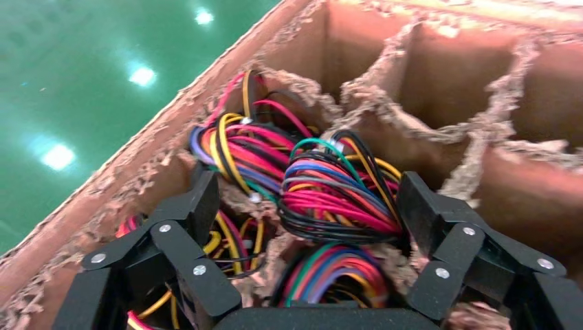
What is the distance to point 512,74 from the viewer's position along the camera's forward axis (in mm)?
180

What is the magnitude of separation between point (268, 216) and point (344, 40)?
6.96 inches

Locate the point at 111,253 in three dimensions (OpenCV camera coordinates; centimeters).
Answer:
(-5.9, 2.8, 9.8)

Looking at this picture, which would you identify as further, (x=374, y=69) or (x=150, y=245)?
(x=374, y=69)

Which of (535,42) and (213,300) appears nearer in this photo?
(213,300)

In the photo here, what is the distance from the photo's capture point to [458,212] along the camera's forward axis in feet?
0.386

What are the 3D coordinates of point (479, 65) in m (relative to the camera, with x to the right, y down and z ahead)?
(0.136, -0.074, 0.215)

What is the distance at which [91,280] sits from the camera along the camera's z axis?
85 mm

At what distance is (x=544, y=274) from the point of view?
8.7 centimetres

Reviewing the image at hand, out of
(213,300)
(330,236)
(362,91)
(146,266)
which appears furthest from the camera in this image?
(362,91)

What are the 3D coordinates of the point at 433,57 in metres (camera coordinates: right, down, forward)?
(0.109, -0.085, 0.228)

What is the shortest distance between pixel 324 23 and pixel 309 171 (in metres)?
0.157

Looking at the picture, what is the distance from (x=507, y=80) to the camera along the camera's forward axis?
0.178 meters

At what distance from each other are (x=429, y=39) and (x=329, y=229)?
167 millimetres

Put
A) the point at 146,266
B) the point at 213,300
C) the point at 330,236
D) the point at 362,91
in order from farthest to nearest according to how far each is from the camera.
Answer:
the point at 362,91 → the point at 330,236 → the point at 146,266 → the point at 213,300

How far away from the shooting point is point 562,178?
0.148 meters

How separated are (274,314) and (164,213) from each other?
0.072 m

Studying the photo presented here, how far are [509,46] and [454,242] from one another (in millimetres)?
170

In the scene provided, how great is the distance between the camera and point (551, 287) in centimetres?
8.2

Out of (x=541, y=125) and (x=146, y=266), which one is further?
(x=541, y=125)

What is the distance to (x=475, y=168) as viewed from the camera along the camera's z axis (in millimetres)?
154

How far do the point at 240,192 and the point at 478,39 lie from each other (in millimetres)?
191

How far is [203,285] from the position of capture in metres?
0.083
